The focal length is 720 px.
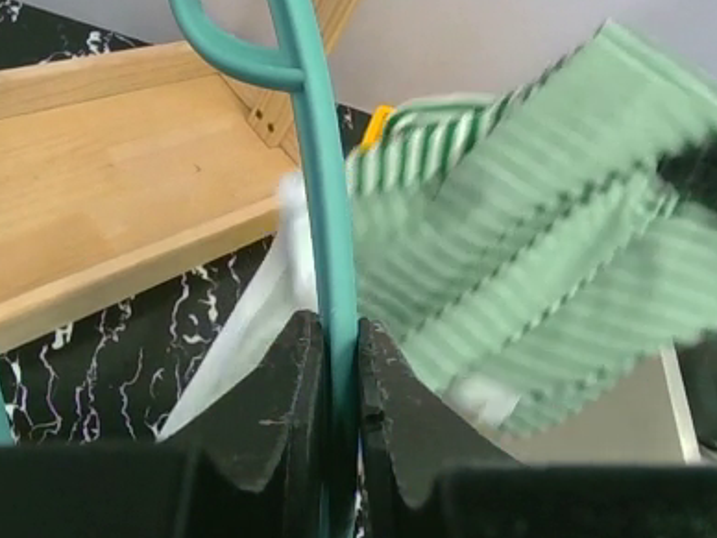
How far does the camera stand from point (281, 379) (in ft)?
0.351

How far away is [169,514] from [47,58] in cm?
82.1

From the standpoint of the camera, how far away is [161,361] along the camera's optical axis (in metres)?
0.612

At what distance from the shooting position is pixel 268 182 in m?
0.789

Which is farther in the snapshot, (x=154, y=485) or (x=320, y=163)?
(x=320, y=163)

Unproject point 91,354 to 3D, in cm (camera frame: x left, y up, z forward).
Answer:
(21.7, -6.9, 58.6)

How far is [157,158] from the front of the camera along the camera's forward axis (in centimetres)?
73.6

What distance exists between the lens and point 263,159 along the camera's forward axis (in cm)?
80.8

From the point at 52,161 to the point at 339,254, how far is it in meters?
0.624

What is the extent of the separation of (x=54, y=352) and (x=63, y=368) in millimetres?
16

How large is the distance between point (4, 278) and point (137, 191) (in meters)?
0.160

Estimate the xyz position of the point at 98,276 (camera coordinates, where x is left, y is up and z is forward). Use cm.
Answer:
(20.6, -0.6, 56.9)

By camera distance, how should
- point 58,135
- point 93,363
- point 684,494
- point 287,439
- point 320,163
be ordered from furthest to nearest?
point 58,135 → point 93,363 → point 320,163 → point 287,439 → point 684,494

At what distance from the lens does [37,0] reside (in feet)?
2.590

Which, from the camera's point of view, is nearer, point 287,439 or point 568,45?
point 287,439

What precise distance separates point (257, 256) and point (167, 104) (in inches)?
8.27

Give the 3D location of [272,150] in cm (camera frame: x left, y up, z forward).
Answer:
(9.9, 13.6, 82.3)

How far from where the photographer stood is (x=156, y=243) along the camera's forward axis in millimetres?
616

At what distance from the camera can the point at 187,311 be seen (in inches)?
25.67

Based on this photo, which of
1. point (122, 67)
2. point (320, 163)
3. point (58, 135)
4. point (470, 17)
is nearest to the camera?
point (320, 163)

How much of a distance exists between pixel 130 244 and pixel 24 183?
10.8 centimetres

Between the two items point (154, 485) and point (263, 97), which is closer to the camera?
point (154, 485)

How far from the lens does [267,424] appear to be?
90mm
